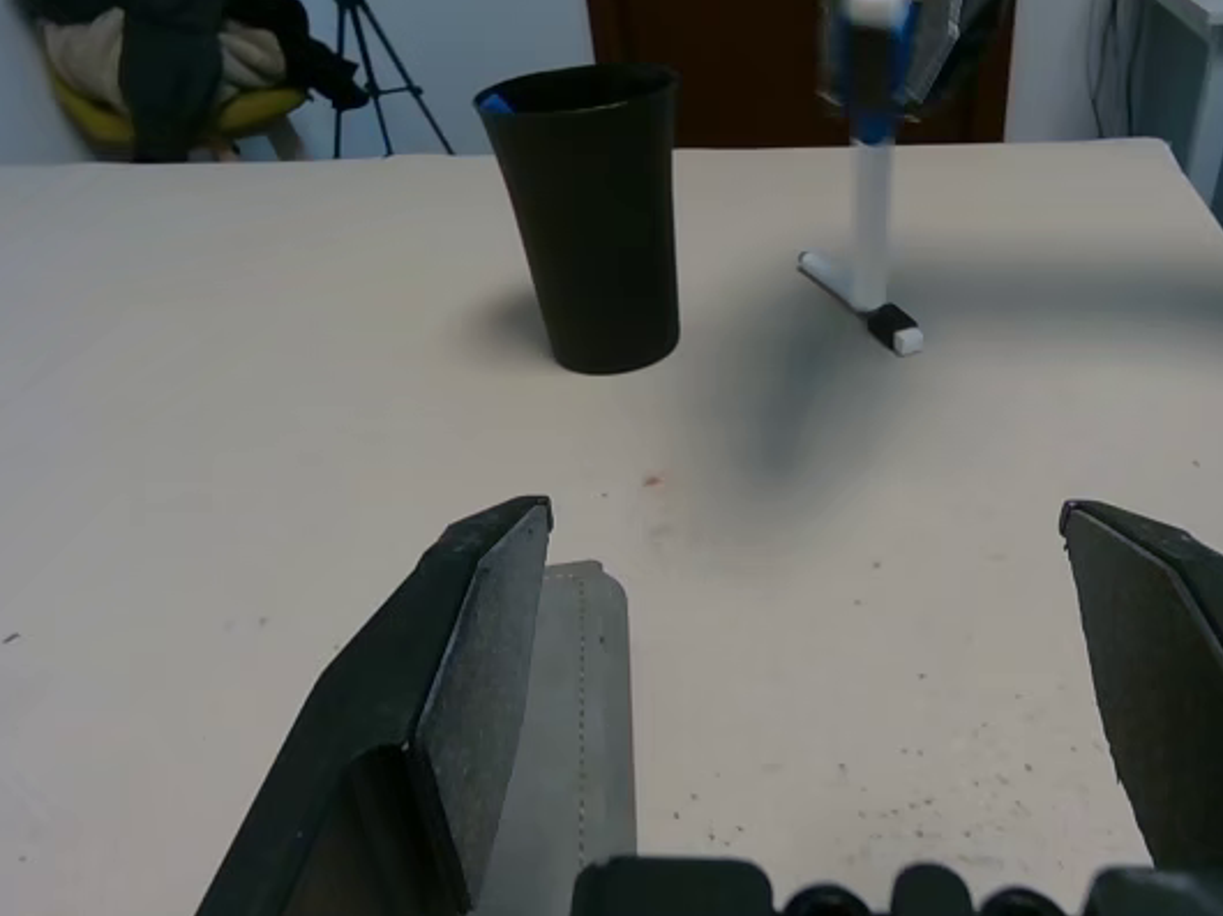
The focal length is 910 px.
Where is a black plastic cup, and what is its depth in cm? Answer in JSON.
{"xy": [584, 137], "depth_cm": 32.9}
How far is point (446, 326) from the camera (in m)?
0.451
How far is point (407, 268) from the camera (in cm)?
52.1
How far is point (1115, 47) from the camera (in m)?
1.908
